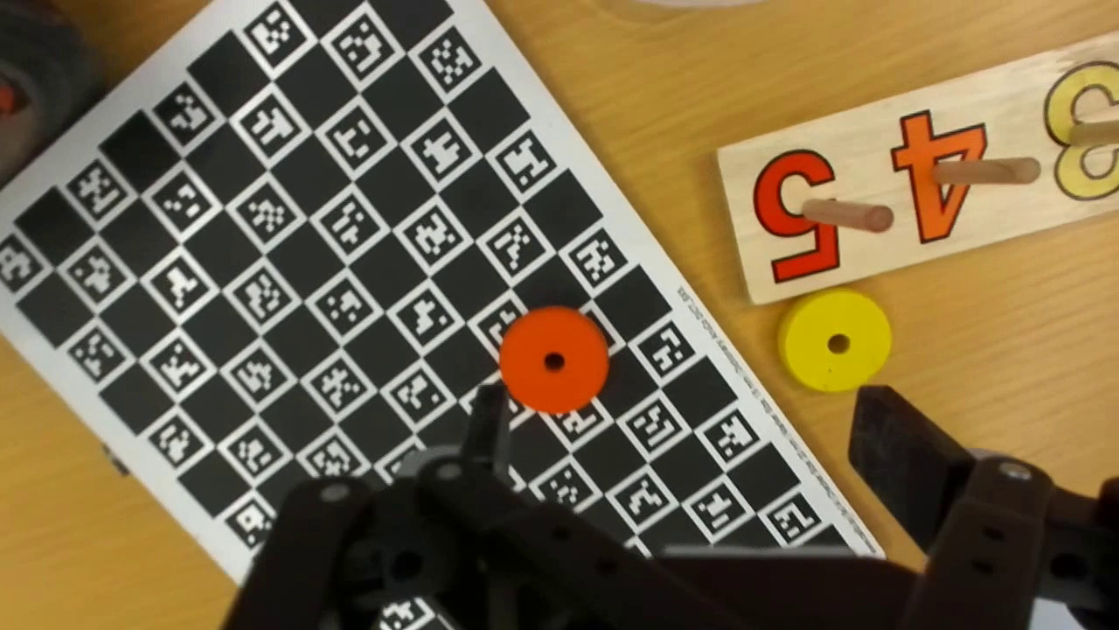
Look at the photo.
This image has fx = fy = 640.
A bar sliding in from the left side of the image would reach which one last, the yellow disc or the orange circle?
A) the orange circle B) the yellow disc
B
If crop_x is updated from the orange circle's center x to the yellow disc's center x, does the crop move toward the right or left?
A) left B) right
B
